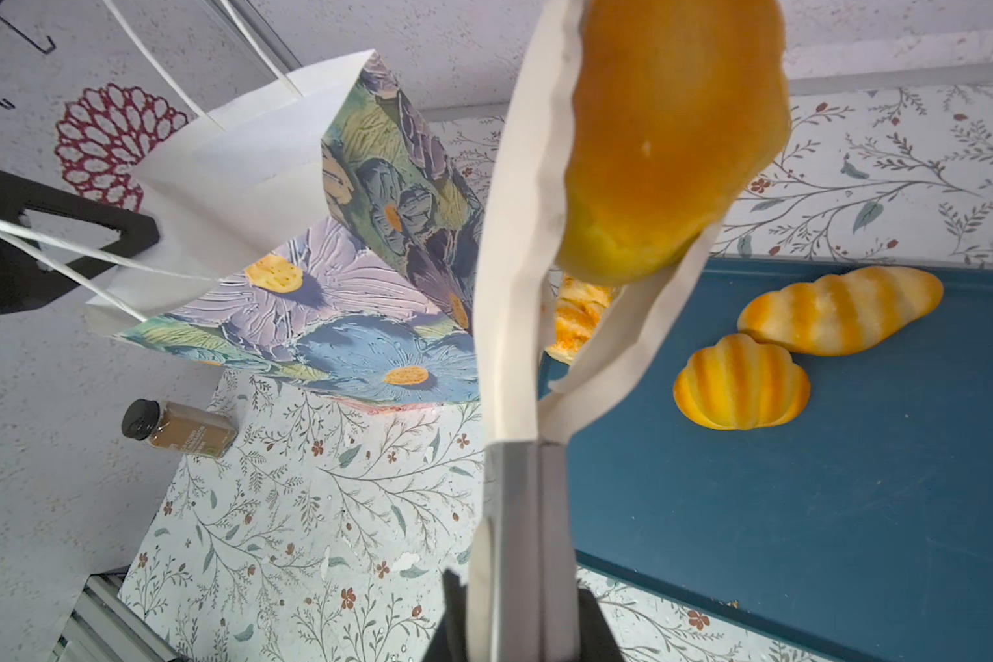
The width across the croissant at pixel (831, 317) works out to 0.056 meters.
